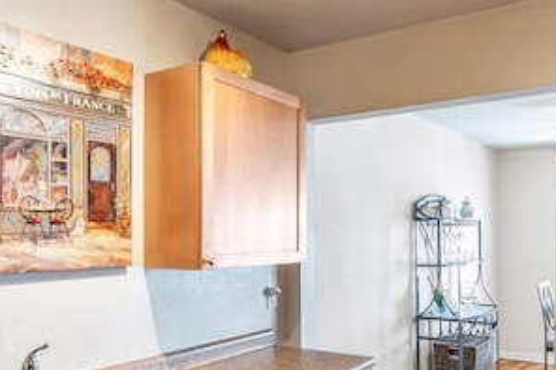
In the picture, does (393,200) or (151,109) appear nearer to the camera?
(151,109)

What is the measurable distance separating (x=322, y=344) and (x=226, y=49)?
5.92ft

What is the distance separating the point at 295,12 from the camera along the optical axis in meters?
2.43

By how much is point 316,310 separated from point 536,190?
3895mm

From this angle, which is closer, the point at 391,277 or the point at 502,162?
the point at 391,277

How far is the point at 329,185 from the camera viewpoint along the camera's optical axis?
3300mm

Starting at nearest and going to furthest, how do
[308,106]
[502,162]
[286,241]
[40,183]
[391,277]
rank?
1. [40,183]
2. [286,241]
3. [308,106]
4. [391,277]
5. [502,162]

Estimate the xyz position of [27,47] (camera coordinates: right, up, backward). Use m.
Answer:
(-0.78, 0.43, -1.95)

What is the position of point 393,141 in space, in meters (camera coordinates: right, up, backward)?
(0.91, 0.33, -3.97)

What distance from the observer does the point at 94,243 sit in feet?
6.73

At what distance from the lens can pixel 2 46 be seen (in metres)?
1.90

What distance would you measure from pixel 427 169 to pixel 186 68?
2.86m

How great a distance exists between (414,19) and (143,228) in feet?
4.85

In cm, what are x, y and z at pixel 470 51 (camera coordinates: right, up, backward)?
(86, 59, -224)

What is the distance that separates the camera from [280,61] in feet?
9.67

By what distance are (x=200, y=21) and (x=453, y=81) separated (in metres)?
1.17

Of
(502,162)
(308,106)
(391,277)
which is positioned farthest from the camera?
(502,162)

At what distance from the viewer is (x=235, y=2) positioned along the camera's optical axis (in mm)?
2406

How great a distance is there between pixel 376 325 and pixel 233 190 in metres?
1.99

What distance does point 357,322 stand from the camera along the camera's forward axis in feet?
11.3

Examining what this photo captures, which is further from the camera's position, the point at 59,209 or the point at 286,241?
the point at 286,241

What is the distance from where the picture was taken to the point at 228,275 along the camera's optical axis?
252 cm

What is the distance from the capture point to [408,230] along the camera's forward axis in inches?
164
